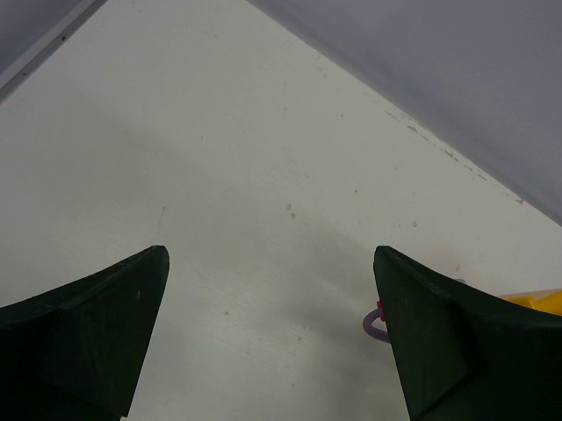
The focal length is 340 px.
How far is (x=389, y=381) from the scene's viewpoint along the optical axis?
1.278ft

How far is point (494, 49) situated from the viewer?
43.3cm

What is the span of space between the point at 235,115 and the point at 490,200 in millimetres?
417

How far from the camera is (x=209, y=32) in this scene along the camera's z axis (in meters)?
0.43

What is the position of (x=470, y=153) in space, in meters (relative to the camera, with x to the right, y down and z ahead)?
(0.299, -0.098, 0.553)

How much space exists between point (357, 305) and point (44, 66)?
0.42 metres

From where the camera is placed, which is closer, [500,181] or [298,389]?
[298,389]

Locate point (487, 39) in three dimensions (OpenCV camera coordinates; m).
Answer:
(0.254, -0.220, 0.427)

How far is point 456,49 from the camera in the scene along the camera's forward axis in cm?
45.1

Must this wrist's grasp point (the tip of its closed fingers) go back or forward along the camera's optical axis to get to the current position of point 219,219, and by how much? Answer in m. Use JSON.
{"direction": "forward", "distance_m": 0.220}

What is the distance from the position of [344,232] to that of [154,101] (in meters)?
0.27

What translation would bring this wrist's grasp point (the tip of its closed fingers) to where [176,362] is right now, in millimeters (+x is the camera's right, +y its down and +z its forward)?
(-95, 114, 167)

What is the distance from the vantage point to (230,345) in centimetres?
33.7

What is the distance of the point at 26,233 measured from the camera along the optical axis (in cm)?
30.0

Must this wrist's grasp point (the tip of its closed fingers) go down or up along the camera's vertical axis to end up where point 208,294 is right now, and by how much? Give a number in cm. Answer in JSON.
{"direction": "down", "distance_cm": 5.7}

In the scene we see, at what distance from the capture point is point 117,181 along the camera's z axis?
1.118 ft

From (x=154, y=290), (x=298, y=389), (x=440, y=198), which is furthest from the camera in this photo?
(x=440, y=198)

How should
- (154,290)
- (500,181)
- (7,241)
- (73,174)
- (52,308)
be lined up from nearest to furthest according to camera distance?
(52,308), (154,290), (7,241), (73,174), (500,181)

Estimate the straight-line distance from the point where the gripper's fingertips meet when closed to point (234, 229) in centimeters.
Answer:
22.9

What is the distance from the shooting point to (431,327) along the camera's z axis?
93mm

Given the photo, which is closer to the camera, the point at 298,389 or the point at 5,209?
the point at 5,209

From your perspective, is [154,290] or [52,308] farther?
[154,290]

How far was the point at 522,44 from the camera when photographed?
0.42 meters

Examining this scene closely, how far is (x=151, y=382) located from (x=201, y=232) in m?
0.15

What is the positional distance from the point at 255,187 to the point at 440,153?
309 mm

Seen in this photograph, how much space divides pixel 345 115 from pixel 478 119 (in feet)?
0.72

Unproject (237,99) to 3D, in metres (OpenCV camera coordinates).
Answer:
(-0.060, -0.139, 0.418)
